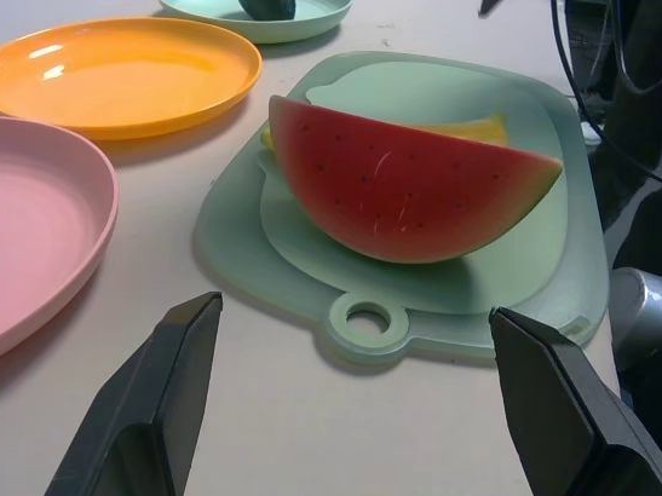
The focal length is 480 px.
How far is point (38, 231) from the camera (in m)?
0.251
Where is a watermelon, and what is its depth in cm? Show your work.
Location: (403, 194)
Opposite edges: (281, 167), (520, 220)
Size in pixels = √((520 − 281)² + (220 − 167)²) = 245 px
Physical size ≈ 11.6 cm
Depth = focal length × physical size ÷ size in pixels = 480 × 11.6 ÷ 245 = 22.7 cm
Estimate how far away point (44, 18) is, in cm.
48.6
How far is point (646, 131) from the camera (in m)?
0.966
